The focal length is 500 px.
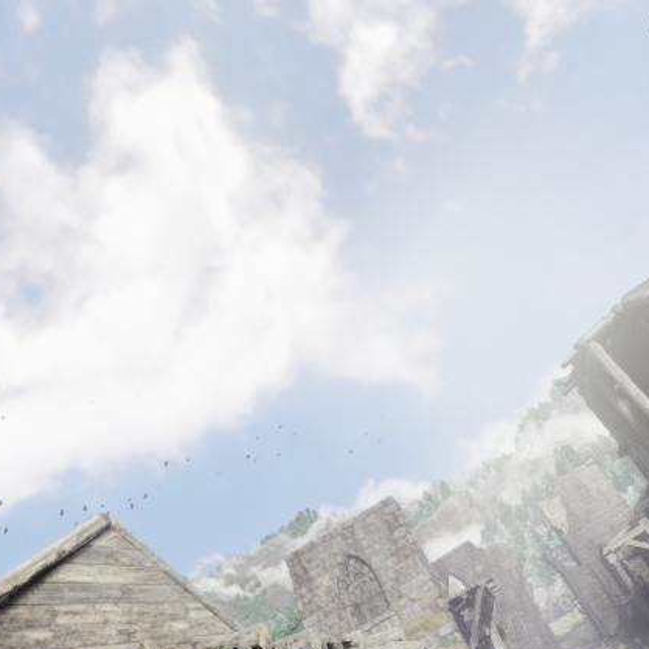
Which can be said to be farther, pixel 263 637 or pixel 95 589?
pixel 95 589

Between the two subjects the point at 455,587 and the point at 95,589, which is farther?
the point at 455,587

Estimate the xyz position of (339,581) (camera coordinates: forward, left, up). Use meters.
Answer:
(23.68, -0.82, -11.80)

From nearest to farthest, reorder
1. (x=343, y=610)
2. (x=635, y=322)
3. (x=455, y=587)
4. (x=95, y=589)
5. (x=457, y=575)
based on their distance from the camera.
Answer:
(x=95, y=589), (x=635, y=322), (x=343, y=610), (x=457, y=575), (x=455, y=587)

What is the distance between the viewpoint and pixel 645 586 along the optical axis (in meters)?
29.8

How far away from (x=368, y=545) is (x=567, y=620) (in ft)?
172

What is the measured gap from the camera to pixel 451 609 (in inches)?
891

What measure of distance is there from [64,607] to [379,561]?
1719cm

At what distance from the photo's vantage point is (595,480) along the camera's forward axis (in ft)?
140

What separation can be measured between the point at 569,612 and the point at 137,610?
80.4 metres

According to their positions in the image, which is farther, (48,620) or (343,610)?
(343,610)

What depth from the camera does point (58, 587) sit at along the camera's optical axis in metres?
9.22

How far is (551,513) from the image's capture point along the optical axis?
4783 cm

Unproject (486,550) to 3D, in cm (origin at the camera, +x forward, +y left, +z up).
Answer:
(4377, -1441, -1962)

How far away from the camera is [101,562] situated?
10206 mm

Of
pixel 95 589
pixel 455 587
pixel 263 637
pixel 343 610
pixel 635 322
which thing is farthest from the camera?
pixel 455 587

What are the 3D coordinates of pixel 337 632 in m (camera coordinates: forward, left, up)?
(22.65, -0.71, -13.47)

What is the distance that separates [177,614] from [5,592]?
3.65 meters

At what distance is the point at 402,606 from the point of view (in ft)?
73.0

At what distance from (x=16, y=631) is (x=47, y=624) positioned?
0.51 meters

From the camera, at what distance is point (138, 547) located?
1111 centimetres

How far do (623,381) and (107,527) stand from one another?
16.3 metres

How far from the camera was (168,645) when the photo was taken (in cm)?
1022
